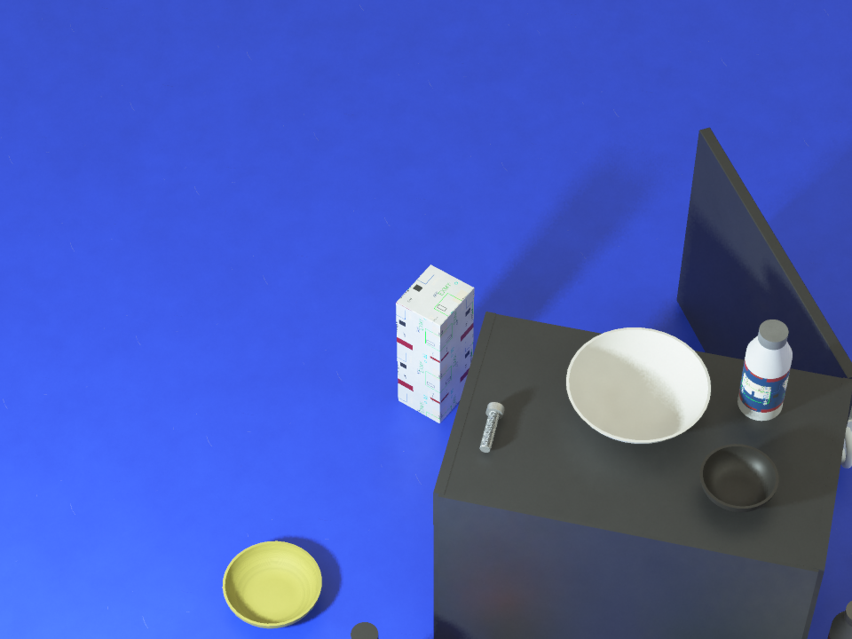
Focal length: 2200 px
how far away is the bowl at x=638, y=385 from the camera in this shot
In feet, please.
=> 7.8 feet
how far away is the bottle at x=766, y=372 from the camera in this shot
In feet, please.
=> 7.5 feet
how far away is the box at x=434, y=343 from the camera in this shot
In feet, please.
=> 8.6 feet
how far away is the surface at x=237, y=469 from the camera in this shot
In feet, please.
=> 8.9 feet
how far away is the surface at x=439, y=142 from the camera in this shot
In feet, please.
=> 10.0 feet
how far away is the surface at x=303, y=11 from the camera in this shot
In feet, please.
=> 10.5 feet
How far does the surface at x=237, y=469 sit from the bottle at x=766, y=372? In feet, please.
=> 2.4 feet
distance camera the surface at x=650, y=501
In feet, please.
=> 7.5 feet
